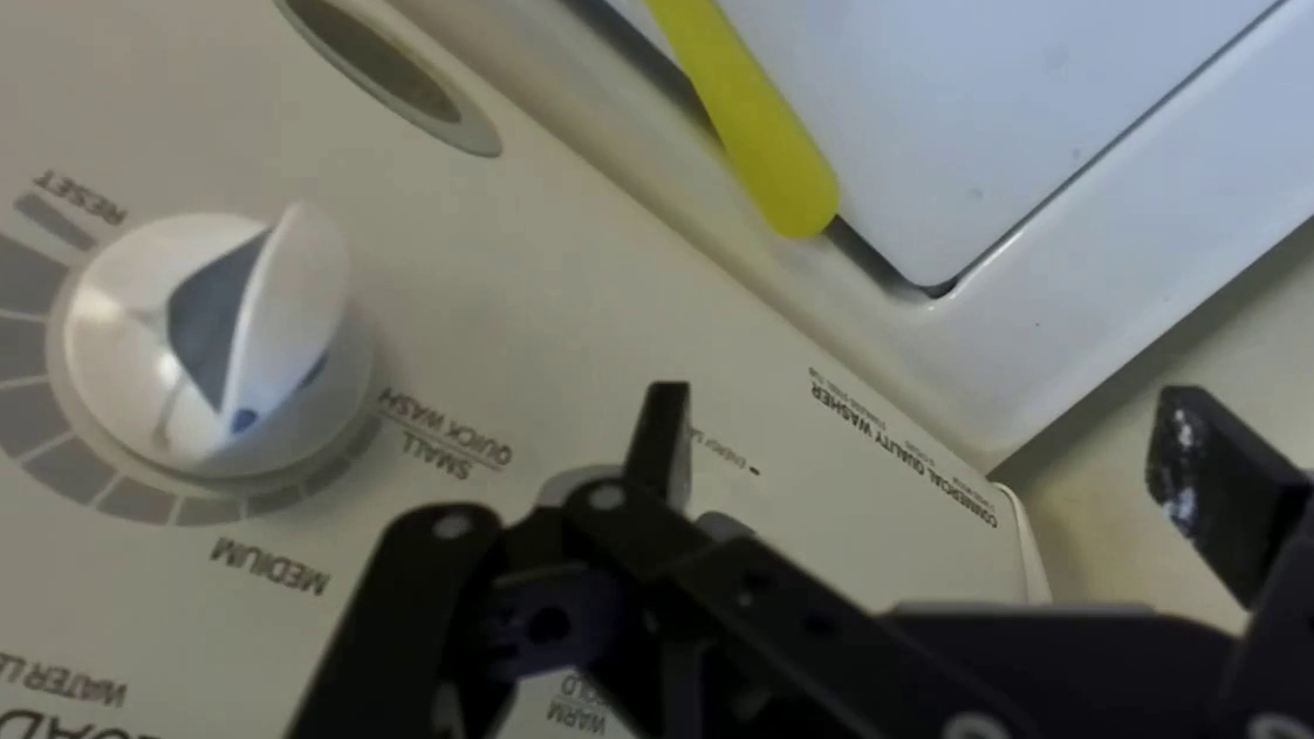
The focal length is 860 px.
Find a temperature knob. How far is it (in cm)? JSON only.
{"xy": [216, 342], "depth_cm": 10.8}
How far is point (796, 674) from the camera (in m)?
0.078
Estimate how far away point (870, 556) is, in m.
0.229
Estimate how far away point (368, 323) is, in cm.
14.1
